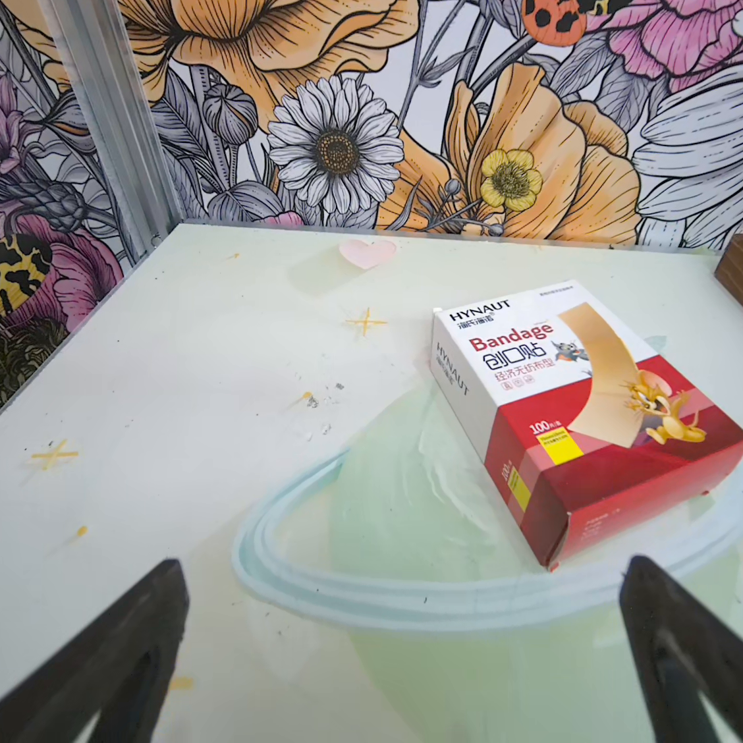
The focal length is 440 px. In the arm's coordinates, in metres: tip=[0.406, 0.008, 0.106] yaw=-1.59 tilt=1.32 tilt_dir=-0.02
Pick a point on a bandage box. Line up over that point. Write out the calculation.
Bandage box: at (601, 439)
Going straight down, the gripper lands at: (403, 709)
Offset right in the image ≈ 0.087 m
Offset up in the image ≈ 0.083 m
Image right, in the arm's axes = (cos(yaw), sin(yaw)) = (cos(-1.59), sin(-1.59)) = (-0.019, -1.000)
Image up, in the arm's axes = (-sin(yaw), cos(yaw)) = (1.000, -0.019)
Move = offset right · image right + offset up · image up = 0.087 · (-0.019, -1.000) + 0.083 · (1.000, -0.019) = (0.081, -0.089) m
Goal = tip + move = (0.406, 0.008) + (0.081, -0.089) = (0.487, -0.081) m
Length of the move = √(0.081² + (-0.089)²) = 0.120 m
Lined up to begin with (within 0.02 m)? 0.120 ≥ 0.02, so no
